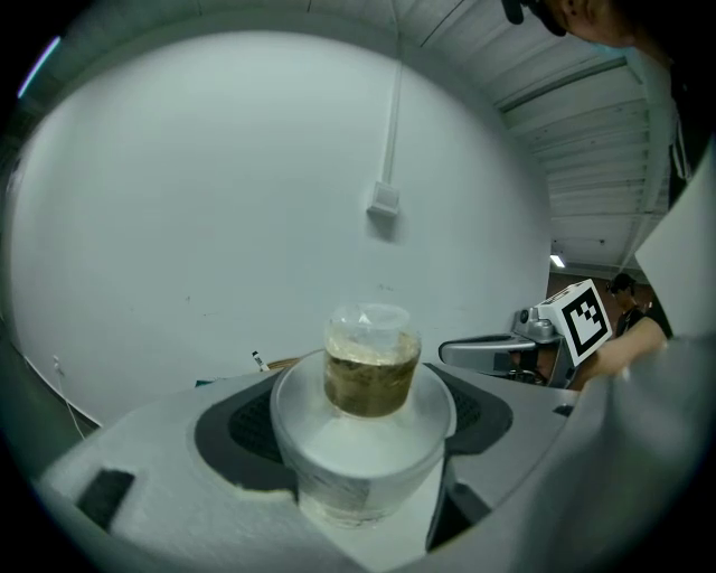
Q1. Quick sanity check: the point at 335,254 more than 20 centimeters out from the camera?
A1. yes

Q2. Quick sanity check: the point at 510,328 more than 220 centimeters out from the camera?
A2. no

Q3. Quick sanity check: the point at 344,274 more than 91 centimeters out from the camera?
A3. no

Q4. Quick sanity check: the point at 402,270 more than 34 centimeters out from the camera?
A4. yes

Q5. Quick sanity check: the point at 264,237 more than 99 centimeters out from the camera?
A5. no

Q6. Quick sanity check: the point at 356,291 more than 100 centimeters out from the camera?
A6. no

